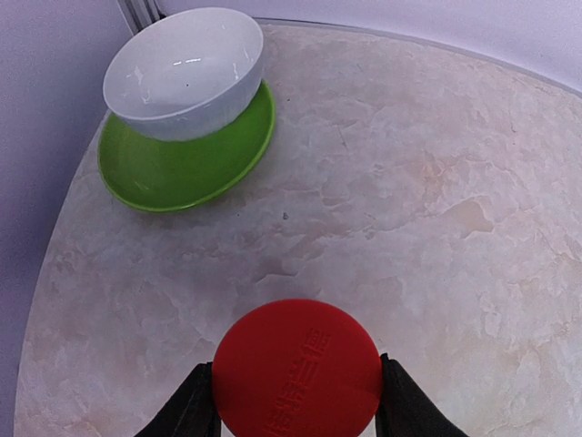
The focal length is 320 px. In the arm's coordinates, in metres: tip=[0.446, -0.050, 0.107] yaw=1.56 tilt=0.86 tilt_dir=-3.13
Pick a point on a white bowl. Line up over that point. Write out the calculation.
White bowl: at (182, 68)
Where the gripper would land: (296, 378)
Offset right in the picture ≈ -0.091 m
Offset up in the picture ≈ 0.218 m
Picture right, in the arm's axes = (cos(yaw), sin(yaw)) = (cos(1.56), sin(1.56)) = (0.011, 1.000)
Picture up, in the arm's axes = (-sin(yaw), cos(yaw)) = (-1.000, 0.011)
Move = offset right × picture right + offset up × picture up = -0.091 × (0.011, 1.000) + 0.218 × (-1.000, 0.011) = (-0.219, -0.089) m
Target = tip + move = (0.446, -0.050) + (-0.219, -0.089) = (0.227, -0.139) m
Length of the move = √((-0.219)² + (-0.089)²) = 0.236 m
Already lined up (within 0.02 m)? 0.236 ≥ 0.02, so no
